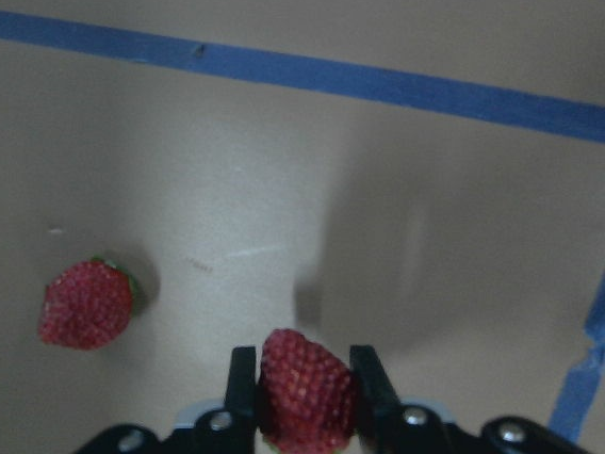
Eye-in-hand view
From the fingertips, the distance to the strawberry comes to 3.2cm.
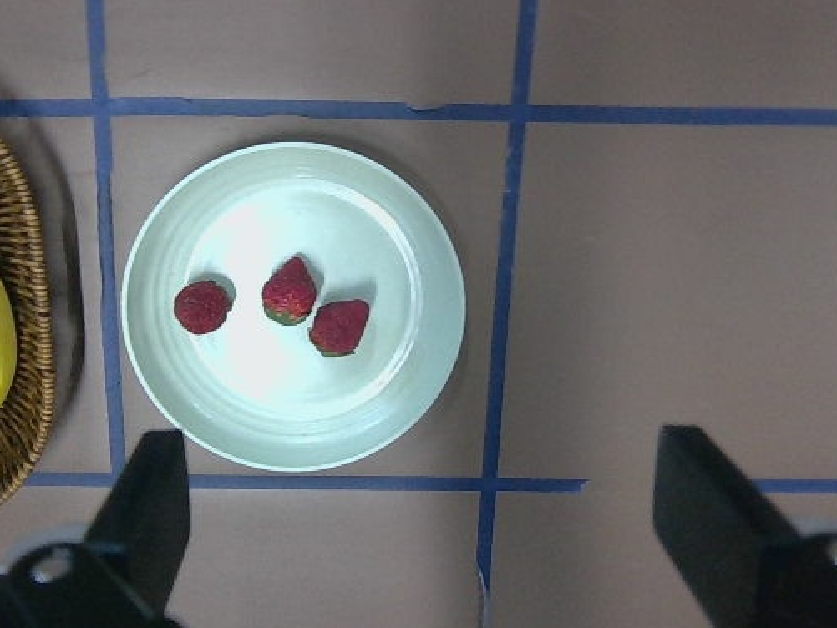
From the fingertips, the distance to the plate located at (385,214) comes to 29.4cm.
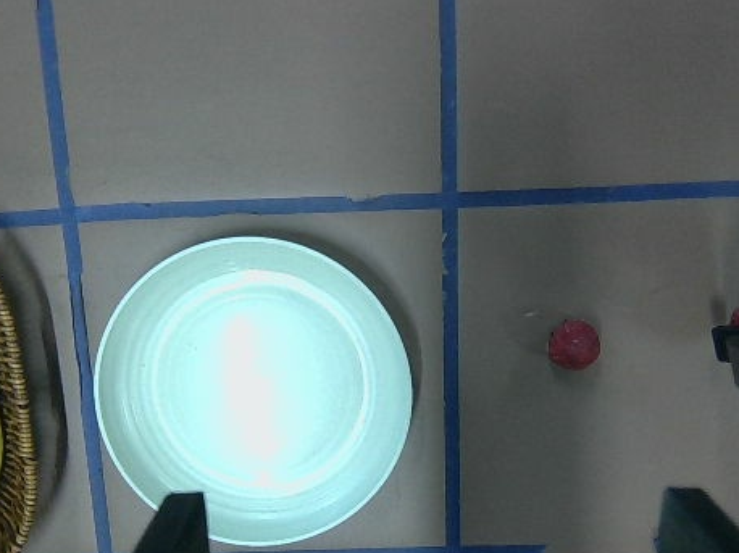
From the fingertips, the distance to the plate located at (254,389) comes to 33.8cm.
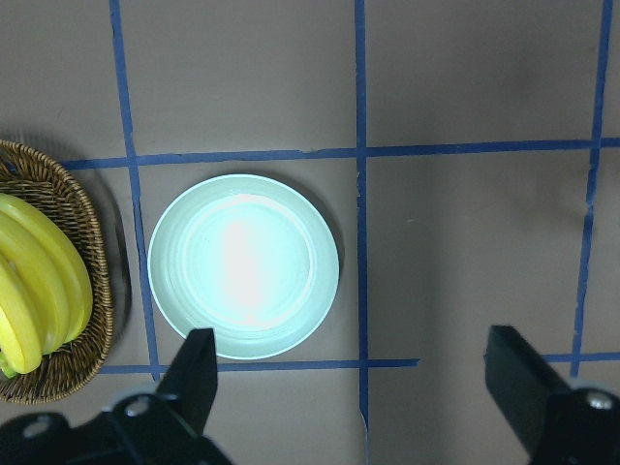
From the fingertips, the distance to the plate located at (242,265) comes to 33.8cm.
